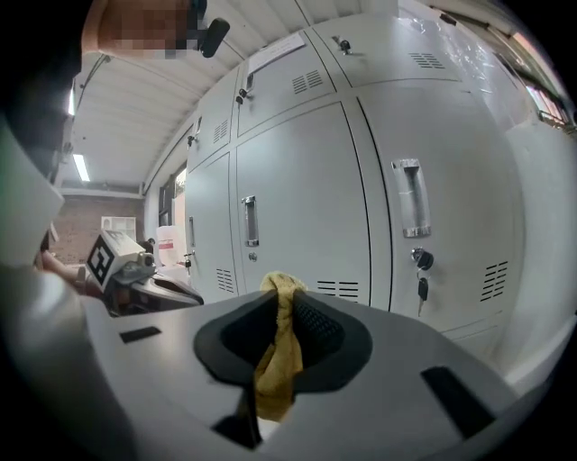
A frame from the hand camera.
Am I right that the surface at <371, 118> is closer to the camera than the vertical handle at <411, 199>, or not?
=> No.
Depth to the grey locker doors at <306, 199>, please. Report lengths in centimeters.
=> I'd estimate 23 cm.
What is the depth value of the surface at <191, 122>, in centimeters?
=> The depth is 134 cm.
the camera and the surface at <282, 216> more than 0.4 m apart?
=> No.
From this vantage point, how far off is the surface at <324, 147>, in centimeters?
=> Looks like 21 cm.
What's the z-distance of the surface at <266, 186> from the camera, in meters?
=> 0.27 m from the camera.
